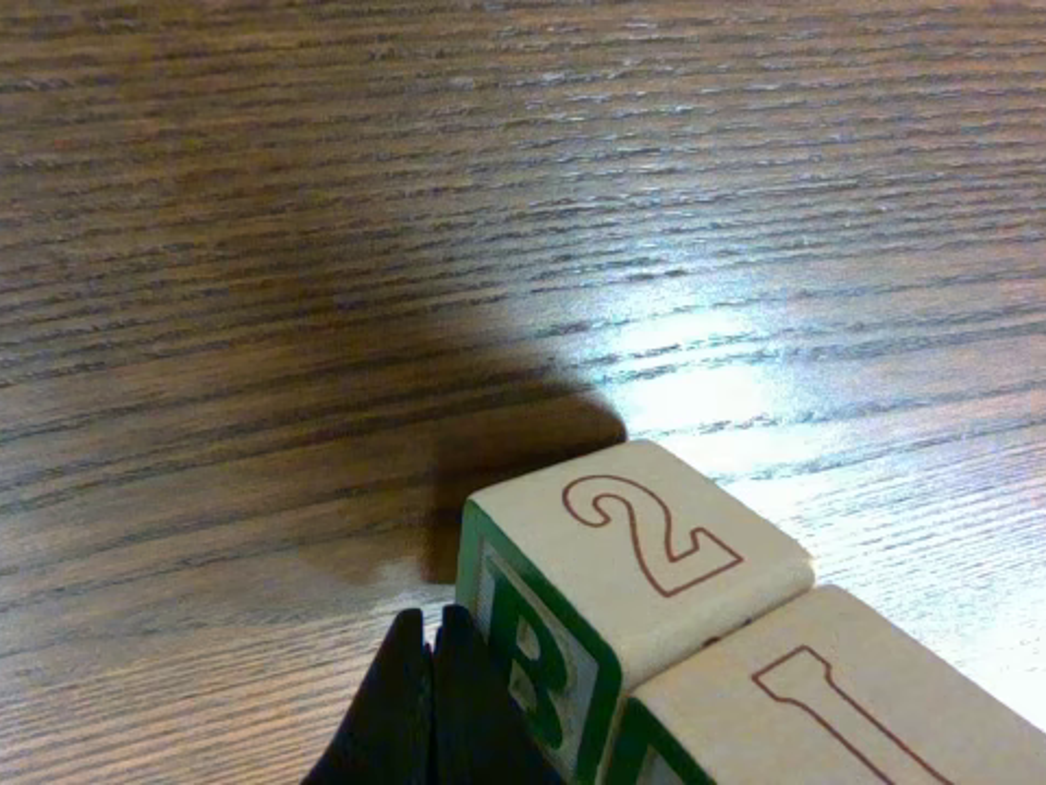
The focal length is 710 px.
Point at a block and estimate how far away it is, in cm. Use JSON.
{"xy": [619, 563], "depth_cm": 7.8}
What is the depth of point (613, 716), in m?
0.070
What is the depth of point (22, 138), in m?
0.066
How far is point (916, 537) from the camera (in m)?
0.141
